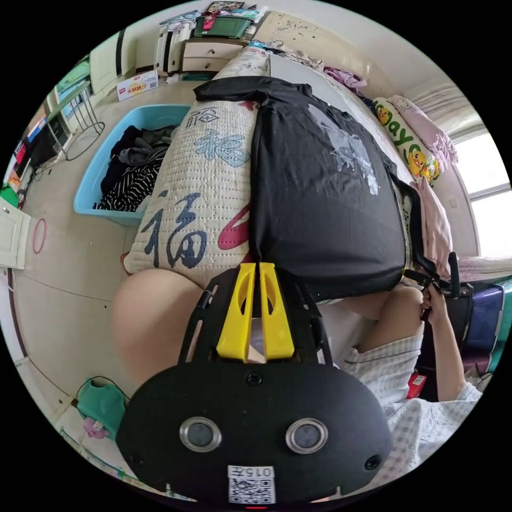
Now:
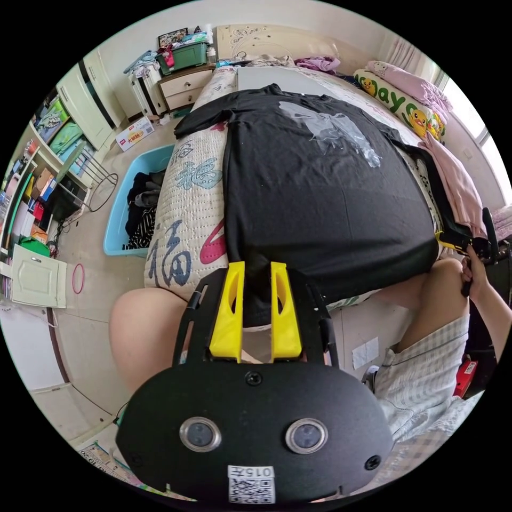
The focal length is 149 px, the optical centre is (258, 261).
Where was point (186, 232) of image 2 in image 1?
[205, 209]
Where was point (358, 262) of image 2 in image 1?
[349, 272]
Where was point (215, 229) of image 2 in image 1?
[238, 213]
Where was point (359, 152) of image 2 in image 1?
[365, 177]
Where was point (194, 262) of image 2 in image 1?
[210, 245]
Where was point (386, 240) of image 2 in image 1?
[370, 258]
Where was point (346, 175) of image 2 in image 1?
[353, 195]
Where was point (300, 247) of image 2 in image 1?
[313, 251]
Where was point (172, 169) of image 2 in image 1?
[188, 131]
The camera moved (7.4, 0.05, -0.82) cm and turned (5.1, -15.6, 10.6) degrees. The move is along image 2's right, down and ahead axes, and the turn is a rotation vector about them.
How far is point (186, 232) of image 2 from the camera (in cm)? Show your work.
Match in image 1: (205, 209)
Lens distortion: small
Corrected for the turn = (205, 209) rotated by (-5.1, 15.6, -10.6) degrees = (242, 232)
Shift in x = 242 - 186 = 56 px
Pixels from centre = 242 - 258 = -16 px
Depth = (focal length * move right - pixels from centre * move ahead) / shift = (149 * 7.4 - (-16) * (-0.82)) / 56 = (1102.6 - 13.12) / 56 = 1089.48 / 56 = 19.5 cm
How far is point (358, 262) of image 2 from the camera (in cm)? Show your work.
Match in image 1: (349, 272)
Lens distortion: too large to triangulate
Depth ~ 19.1 cm
